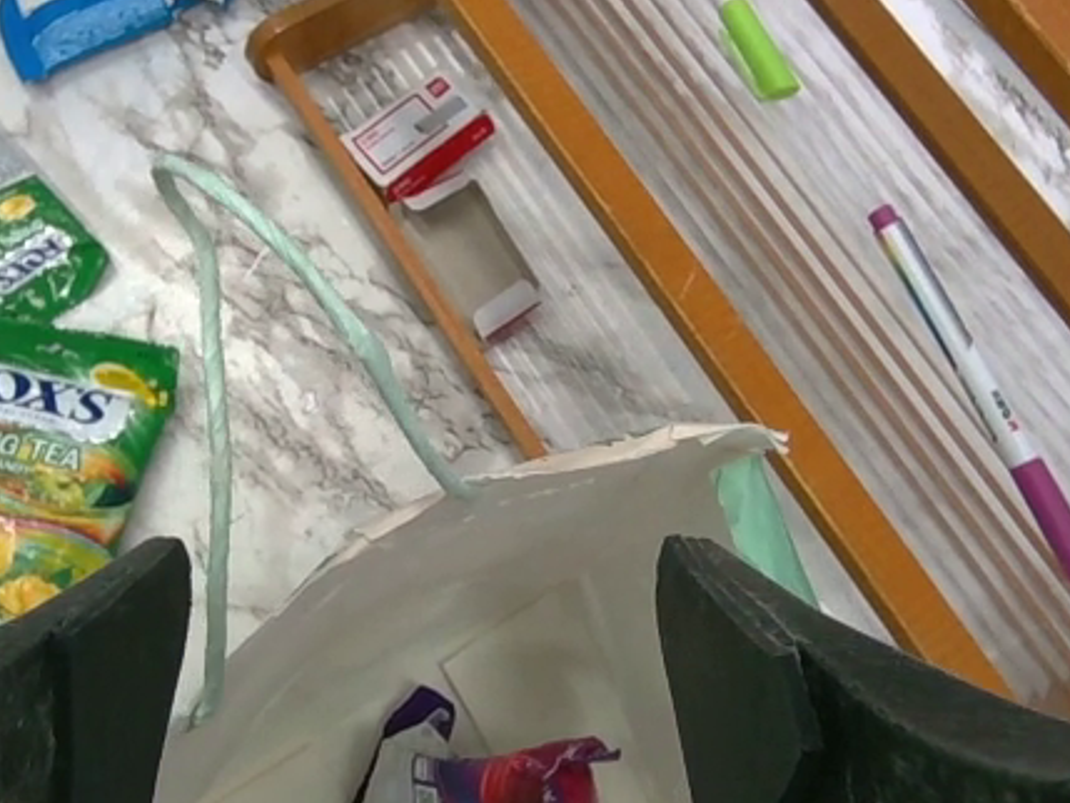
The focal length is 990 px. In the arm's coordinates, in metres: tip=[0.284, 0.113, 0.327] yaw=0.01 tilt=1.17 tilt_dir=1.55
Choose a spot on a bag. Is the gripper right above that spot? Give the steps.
Bag: at (500, 592)
Spot straight below the gripper: (398, 669)
Error right in the picture ≈ 0.045 m
Error up in the picture ≈ 0.033 m
Picture right, in the arm's axes = (cos(yaw), sin(yaw)) = (cos(0.01), sin(0.01)) = (1.000, 0.010)
Picture up, in the arm's axes = (-sin(yaw), cos(yaw)) = (-0.010, 1.000)
Move = error right * picture right + error up * picture up = 0.045 * (1.000, 0.010) + 0.033 * (-0.010, 1.000) = (0.045, 0.033) m
Target = tip + move = (0.284, 0.113) + (0.045, 0.033) = (0.329, 0.146) m
Length of the move = sqrt(0.045^2 + 0.033^2) = 0.056 m
Lined up (within 0.02 m)? 0.056 >= 0.02, so no
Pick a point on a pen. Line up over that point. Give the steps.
Pen: at (1066, 534)
Spot straight below the gripper: (398, 669)
Error right in the picture ≈ 0.215 m
Error up in the picture ≈ 0.031 m
Picture right, in the arm's axes = (cos(yaw), sin(yaw)) = (cos(0.01), sin(0.01)) = (1.000, 0.010)
Picture up, in the arm's axes = (-sin(yaw), cos(yaw)) = (-0.010, 1.000)
Move = error right * picture right + error up * picture up = 0.215 * (1.000, 0.010) + 0.031 * (-0.010, 1.000) = (0.215, 0.033) m
Target = tip + move = (0.284, 0.113) + (0.215, 0.033) = (0.499, 0.146) m
Length of the move = sqrt(0.215^2 + 0.033^2) = 0.218 m
Lined up before moving (within 0.02 m)? 0.218 >= 0.02, so no
